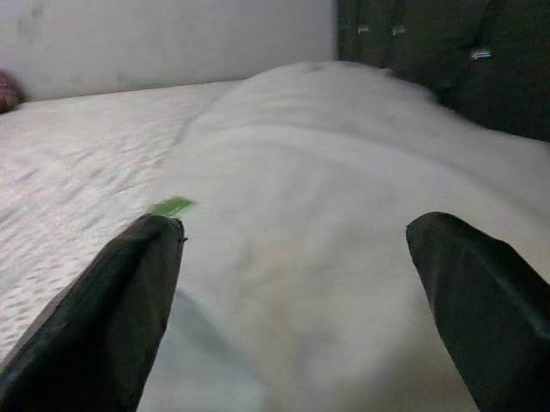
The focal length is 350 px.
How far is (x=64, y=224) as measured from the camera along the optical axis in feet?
1.566

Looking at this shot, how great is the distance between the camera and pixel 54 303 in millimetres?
62

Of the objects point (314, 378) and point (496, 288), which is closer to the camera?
point (496, 288)

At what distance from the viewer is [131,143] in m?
0.752

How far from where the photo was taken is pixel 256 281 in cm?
14.9

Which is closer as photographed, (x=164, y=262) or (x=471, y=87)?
(x=164, y=262)

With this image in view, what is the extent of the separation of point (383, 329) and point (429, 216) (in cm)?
5.4

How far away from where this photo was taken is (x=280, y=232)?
0.164 meters

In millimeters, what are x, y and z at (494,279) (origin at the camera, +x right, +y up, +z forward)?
(42, -15, 67)

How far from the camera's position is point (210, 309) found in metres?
0.148

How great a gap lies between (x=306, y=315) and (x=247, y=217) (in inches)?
2.32

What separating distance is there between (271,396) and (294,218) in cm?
7.6

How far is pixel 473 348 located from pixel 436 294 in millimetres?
17

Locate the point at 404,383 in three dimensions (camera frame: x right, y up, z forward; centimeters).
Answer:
(4.4, -6.2, 11.9)

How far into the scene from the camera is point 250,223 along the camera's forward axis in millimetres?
172

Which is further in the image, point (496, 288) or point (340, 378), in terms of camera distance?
point (340, 378)

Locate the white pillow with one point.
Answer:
[344, 249]

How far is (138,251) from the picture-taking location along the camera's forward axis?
0.238 ft
